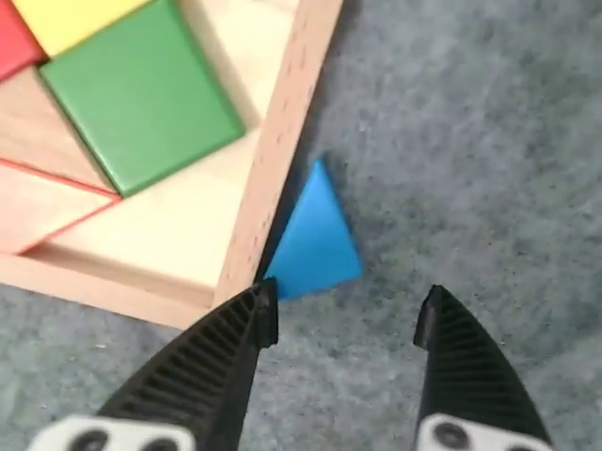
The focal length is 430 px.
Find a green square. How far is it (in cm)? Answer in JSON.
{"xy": [138, 89], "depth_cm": 10.1}
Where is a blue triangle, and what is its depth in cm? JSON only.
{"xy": [316, 257], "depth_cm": 11.8}
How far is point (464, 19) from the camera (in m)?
0.107
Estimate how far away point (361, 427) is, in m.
0.142
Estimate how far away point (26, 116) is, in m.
0.104
